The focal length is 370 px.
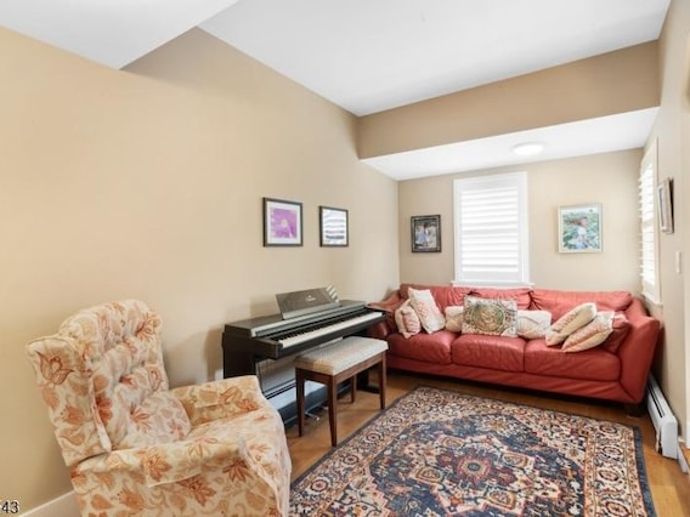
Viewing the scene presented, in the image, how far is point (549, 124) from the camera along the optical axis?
3073mm

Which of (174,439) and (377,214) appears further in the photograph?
(377,214)

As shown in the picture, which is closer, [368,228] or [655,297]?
[655,297]

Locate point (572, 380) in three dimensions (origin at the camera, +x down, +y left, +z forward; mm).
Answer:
(980, -1825, 2976)

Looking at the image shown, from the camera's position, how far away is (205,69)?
2.47m

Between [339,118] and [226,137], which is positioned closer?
[226,137]

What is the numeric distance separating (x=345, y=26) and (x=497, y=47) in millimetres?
1173

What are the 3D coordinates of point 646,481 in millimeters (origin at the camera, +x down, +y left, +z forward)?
(1204, -1629, 2007)

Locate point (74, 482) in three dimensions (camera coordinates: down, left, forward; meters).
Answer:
(0.82, 0.99, 1.35)

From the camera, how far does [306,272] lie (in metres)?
3.29

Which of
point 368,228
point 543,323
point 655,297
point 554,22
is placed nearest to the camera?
point 554,22

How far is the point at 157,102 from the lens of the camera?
2.20 metres

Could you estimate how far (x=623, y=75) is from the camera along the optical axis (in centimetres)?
280

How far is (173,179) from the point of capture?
7.45 feet

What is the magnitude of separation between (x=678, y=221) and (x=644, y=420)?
4.94 feet

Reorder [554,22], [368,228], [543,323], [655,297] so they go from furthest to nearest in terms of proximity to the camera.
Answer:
[368,228] > [543,323] > [655,297] > [554,22]

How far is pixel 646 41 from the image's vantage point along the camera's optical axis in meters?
2.71

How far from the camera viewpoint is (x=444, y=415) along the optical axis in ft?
9.33

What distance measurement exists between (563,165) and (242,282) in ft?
11.5

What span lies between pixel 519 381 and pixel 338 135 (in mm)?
2832

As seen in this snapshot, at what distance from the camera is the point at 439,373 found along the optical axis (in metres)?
3.48

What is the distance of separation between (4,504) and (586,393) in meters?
3.64

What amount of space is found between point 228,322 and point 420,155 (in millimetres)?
2555
